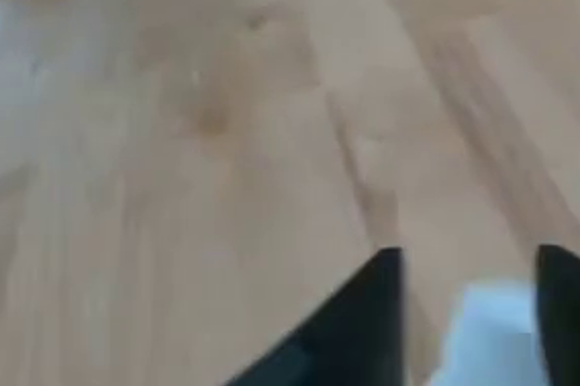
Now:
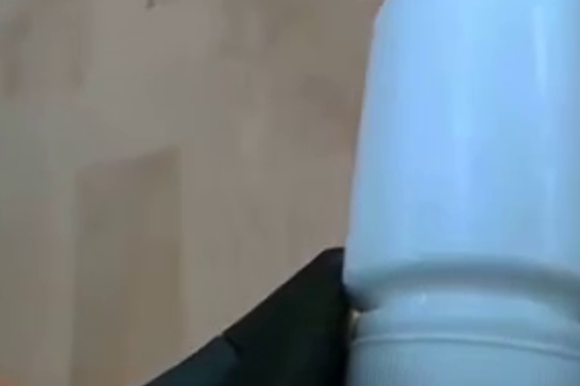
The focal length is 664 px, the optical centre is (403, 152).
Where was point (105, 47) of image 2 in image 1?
out of view
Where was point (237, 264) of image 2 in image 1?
[69, 252]
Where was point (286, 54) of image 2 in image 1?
[150, 82]
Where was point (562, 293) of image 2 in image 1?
moved
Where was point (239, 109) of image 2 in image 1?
[99, 130]
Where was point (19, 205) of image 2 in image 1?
out of view
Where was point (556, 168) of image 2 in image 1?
moved
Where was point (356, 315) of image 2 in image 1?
moved
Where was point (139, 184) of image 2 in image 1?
out of view
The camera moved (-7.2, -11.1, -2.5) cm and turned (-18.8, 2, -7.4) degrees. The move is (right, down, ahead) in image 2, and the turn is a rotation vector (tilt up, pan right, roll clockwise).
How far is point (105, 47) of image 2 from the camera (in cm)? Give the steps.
In image 1: out of view, so can't triangulate
Depth by eye ≈ 34.4 cm
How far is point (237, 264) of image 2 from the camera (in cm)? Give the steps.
In image 1: (69, 252)
Lens distortion: small
Without the rotation = (69, 252) rotated by (18.8, -2, 7.4) degrees = (38, -15)
Disparity in y = -15 - 264 = -279 px
Pixels from centre = -15 - 152 = -167 px
Depth = (focal length · move down - pixels from centre · move ahead) / disparity = (664 · (-11.1) - (-167) · (-2.5)) / (-279) = (-7370.4 - 417.5) / (-279) = -7787.9 / (-279) = 27.9 cm
